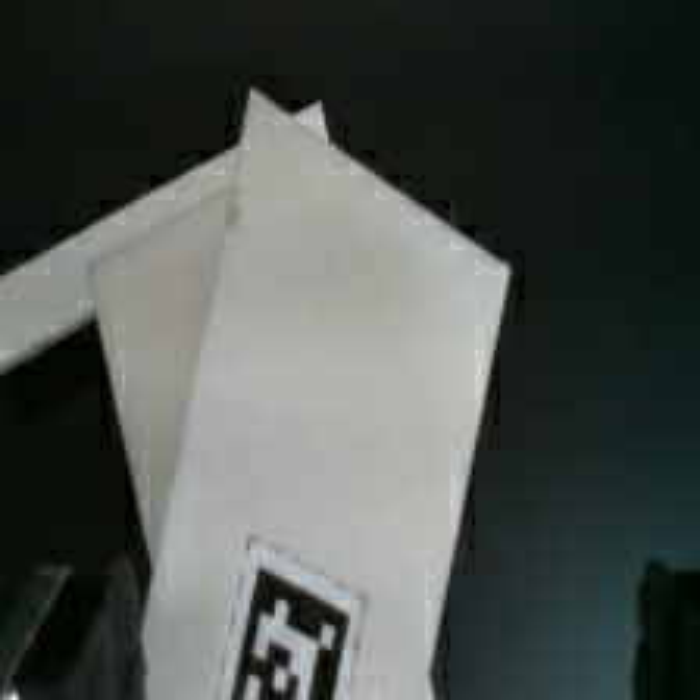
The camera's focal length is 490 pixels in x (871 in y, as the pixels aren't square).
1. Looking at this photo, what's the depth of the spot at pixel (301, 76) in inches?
About 10.1 in.
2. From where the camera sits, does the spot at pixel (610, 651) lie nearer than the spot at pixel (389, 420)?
No
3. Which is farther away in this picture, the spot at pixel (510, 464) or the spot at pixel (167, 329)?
That would be the spot at pixel (510, 464).
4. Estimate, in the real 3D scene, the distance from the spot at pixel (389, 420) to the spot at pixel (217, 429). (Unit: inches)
Around 1.3 in, point to point.
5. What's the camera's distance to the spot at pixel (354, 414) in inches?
Somewhere near 3.8 in.
